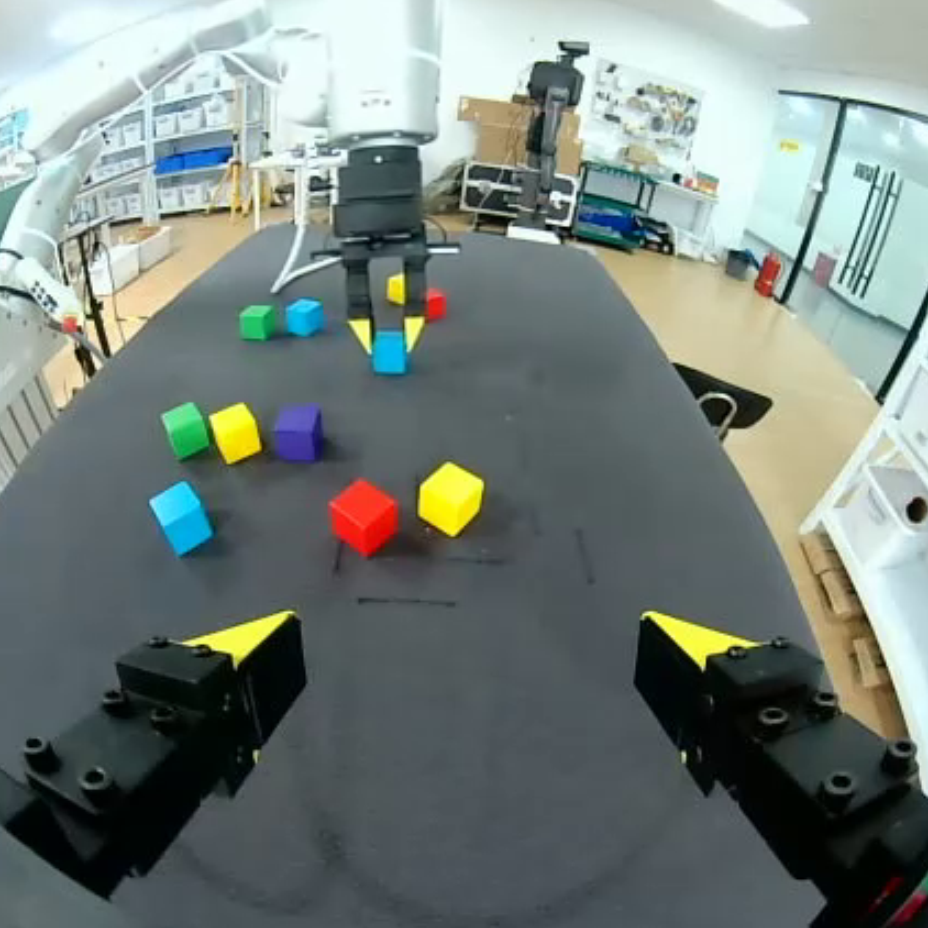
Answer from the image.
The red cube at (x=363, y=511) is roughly 4.3 centimeters across.
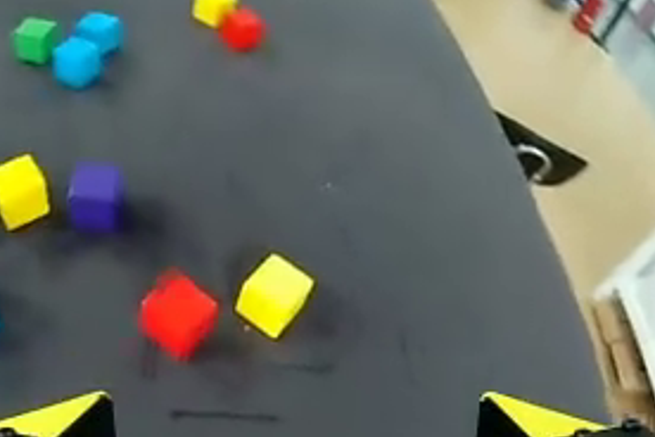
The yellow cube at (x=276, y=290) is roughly 3.3 centimeters across.
